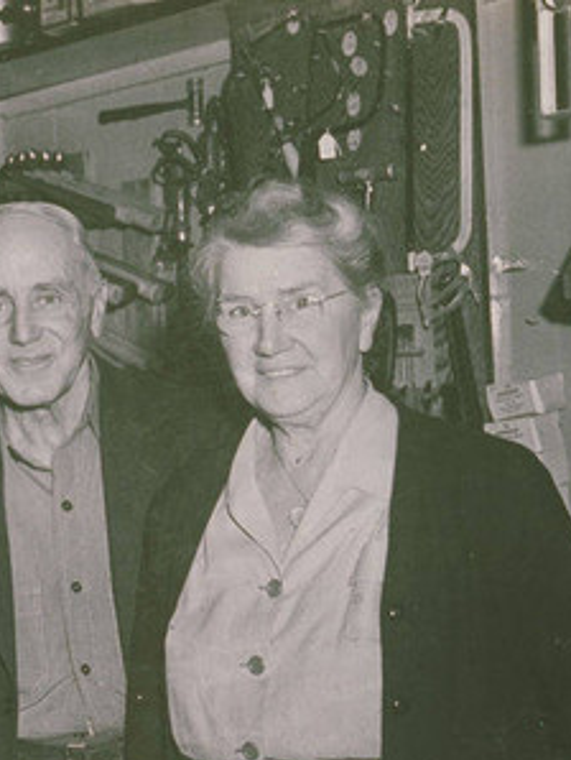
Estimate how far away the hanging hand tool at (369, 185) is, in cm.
285.7
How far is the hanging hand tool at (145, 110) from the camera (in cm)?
330.9
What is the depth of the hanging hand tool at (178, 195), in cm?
326.8
